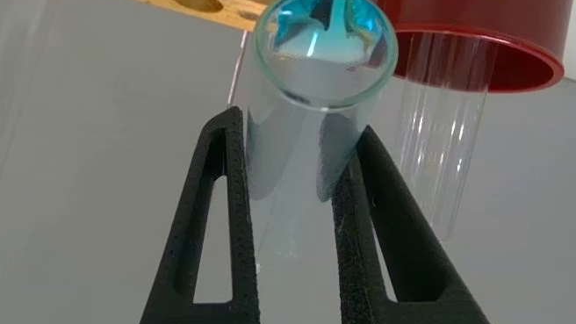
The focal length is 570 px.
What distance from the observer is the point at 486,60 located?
25.7 centimetres

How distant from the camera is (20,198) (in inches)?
15.77

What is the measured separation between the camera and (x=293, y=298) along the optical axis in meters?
0.452

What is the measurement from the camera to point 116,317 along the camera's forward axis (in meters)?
0.418

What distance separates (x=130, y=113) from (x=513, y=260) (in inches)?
13.49

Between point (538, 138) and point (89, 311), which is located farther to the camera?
point (538, 138)

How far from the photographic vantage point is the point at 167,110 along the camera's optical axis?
1.399 feet

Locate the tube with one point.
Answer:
[312,91]

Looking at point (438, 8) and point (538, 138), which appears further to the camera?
point (538, 138)

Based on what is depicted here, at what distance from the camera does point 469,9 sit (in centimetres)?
19.9

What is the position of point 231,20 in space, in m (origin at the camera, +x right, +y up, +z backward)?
(-0.025, 0.061, -0.243)

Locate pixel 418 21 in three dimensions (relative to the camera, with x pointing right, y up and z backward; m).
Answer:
(0.046, 0.050, -0.204)

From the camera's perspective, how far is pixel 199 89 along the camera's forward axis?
433mm

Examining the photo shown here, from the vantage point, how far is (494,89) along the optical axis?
10.35 inches

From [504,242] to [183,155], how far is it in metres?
0.282

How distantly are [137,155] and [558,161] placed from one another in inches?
14.20

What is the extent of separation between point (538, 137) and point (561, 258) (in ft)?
0.352
